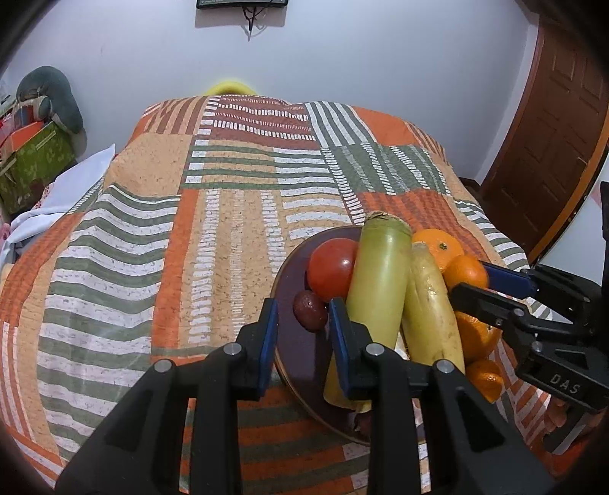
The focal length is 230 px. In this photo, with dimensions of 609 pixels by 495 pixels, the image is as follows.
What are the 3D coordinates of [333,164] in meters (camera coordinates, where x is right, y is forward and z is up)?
(0.042, 0.339, 0.123)

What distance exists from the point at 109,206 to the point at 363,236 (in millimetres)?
239

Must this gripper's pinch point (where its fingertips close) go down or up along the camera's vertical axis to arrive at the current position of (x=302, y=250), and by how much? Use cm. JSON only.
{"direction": "up", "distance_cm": 3.1}

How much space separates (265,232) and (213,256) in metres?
0.06

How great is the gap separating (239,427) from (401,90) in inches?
59.66

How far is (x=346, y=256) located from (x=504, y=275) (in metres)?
0.12

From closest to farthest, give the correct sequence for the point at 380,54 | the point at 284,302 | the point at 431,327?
the point at 431,327 < the point at 284,302 < the point at 380,54

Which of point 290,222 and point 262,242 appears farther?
point 290,222

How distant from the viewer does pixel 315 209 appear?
0.26 m

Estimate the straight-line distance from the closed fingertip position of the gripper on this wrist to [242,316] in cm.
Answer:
5.4

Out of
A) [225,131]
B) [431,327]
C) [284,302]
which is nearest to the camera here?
[431,327]

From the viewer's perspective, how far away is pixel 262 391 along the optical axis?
0.07 m

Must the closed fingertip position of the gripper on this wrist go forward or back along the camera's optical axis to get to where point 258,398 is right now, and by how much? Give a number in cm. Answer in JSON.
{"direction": "back", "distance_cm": 6.5}

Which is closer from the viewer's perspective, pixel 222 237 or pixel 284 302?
pixel 284 302

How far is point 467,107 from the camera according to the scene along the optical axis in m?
1.16

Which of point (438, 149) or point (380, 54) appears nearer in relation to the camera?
point (438, 149)

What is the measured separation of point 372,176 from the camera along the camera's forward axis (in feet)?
1.05

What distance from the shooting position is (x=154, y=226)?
0.20 m

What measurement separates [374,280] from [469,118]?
1.90 metres

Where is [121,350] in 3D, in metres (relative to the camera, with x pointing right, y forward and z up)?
(-0.128, 0.113, -0.073)

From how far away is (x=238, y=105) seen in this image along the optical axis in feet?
1.20

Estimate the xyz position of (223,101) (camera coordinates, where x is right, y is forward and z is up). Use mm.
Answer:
(-155, 365, 273)

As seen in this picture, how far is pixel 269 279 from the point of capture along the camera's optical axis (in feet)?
0.62

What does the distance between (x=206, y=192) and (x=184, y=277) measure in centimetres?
12.2

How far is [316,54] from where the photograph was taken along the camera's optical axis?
85.8 centimetres

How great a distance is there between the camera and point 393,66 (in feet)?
3.07

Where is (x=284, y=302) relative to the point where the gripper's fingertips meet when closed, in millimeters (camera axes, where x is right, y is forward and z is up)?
(-13, 22, -3)
